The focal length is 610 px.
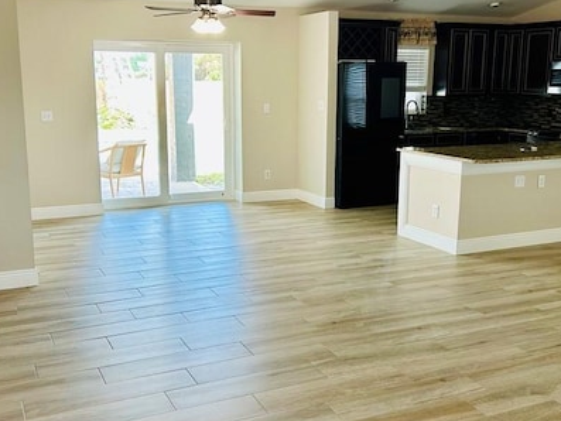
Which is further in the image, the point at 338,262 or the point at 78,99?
the point at 78,99

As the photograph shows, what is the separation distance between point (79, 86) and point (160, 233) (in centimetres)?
200

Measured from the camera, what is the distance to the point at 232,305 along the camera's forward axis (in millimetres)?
4090

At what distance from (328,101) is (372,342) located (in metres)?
4.19

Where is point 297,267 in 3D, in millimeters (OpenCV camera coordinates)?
(137, 461, 4955)

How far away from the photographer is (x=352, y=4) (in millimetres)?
7429

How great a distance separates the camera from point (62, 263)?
505cm

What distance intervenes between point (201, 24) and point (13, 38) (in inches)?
65.6

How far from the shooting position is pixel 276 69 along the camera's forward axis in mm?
7625

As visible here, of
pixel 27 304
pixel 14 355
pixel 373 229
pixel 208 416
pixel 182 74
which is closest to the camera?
pixel 208 416

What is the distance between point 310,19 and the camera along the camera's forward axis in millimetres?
7380

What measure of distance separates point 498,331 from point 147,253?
9.86ft

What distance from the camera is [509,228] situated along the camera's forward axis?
5551 mm

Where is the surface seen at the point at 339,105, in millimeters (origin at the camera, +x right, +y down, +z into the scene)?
(700, -1242, 7247)

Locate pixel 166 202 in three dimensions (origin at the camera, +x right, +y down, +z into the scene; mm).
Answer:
(-1417, -97, 7593)

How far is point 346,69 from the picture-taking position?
23.6 feet

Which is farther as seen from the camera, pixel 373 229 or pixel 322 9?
pixel 322 9

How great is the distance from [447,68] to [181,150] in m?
3.53

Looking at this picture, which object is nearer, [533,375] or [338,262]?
[533,375]

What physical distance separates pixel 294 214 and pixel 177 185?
1614 millimetres

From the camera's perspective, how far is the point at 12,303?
4.11 meters

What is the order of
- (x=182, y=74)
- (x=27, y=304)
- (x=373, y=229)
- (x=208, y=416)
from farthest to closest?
(x=182, y=74), (x=373, y=229), (x=27, y=304), (x=208, y=416)

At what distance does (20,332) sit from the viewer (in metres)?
3.63
